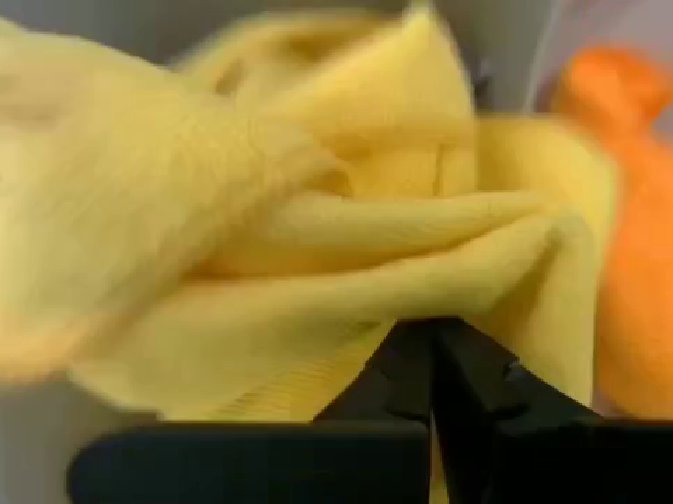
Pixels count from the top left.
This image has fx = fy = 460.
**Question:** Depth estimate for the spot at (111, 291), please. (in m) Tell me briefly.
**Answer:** 0.10 m, roughly.

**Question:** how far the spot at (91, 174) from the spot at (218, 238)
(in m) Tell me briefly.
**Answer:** Around 0.03 m, point to point.

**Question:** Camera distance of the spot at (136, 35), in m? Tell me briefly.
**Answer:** It's roughly 0.19 m from the lens.

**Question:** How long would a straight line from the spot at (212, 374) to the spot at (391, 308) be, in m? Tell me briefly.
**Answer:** Roughly 0.05 m in a straight line.

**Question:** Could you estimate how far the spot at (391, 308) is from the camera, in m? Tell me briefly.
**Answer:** It's 0.09 m away.

